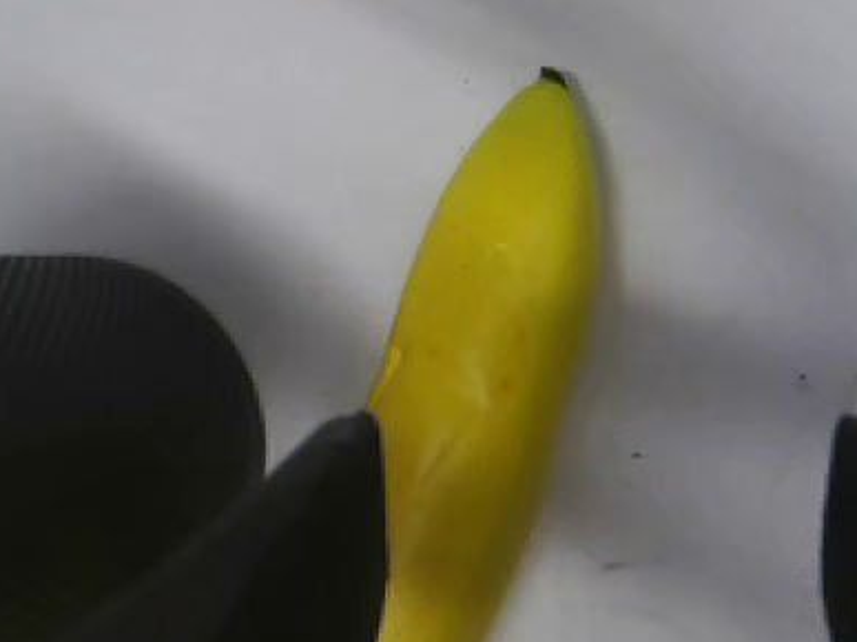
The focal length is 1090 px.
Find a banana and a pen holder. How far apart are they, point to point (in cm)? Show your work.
Banana: at (499, 311), depth ~ 18.6 cm
Pen holder: at (47, 423), depth ~ 14.2 cm
Difference across the image ~ 5.6 cm
Depth difference = 18.6 - 14.2 = 4.4 cm
Straight-line distance = sqrt(difference across the image**2 + depth difference**2) = sqrt(5.6**2 + 4.4**2) = 7.1 cm
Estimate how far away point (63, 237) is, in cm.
22.2
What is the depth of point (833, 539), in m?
0.115
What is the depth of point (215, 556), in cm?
8.8
